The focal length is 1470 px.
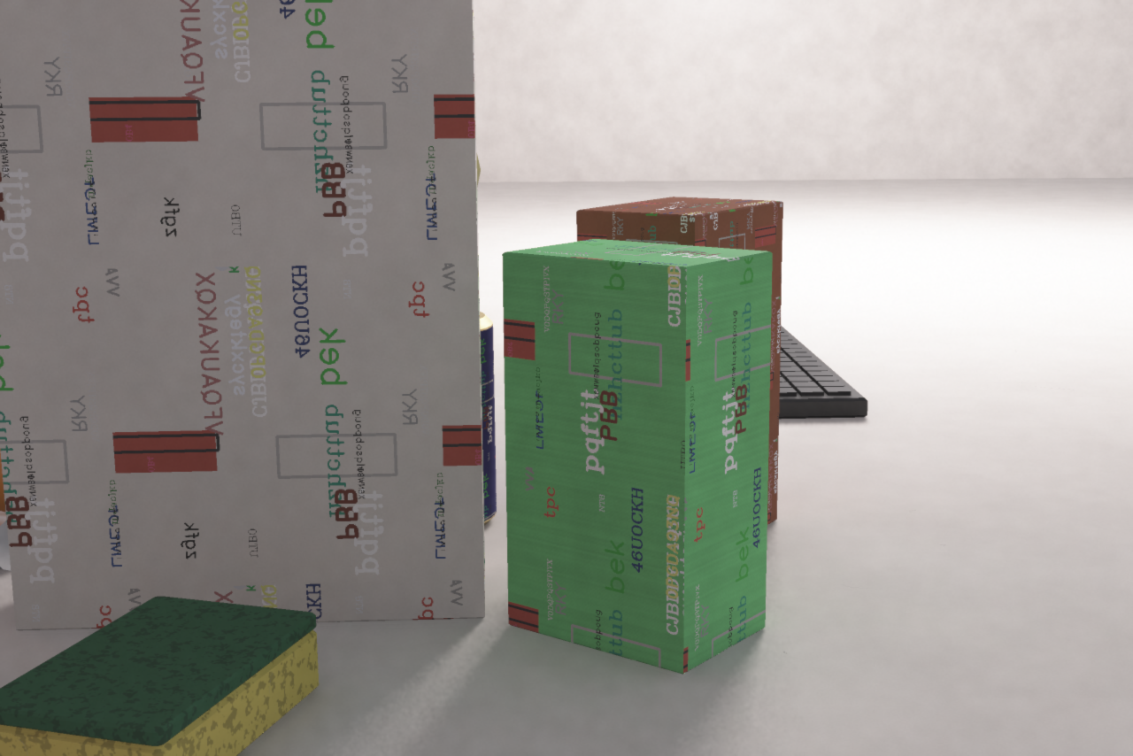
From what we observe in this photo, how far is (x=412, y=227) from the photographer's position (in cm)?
60.4

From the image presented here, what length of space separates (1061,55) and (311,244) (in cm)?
310.7

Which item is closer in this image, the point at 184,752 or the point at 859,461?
the point at 184,752

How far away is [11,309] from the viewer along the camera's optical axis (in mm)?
601

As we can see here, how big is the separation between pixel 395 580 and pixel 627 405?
0.454 ft

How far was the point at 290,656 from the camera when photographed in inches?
21.29

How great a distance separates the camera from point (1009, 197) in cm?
287.0

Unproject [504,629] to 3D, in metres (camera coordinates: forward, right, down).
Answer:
(0.625, -0.026, 0.107)

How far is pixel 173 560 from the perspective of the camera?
0.63 m

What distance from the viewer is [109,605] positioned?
0.63 meters

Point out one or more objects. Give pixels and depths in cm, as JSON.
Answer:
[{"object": "box", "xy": [637, 445], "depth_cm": 57.1}]

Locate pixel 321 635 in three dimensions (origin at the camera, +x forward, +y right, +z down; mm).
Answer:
(621, -103, 109)

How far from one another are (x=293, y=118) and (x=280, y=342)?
92mm

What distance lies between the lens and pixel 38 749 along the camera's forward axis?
47.4 cm

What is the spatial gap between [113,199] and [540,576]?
9.16 inches

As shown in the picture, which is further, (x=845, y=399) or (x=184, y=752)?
(x=845, y=399)

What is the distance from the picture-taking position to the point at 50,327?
0.60 metres

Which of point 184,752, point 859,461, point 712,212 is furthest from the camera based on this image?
point 859,461
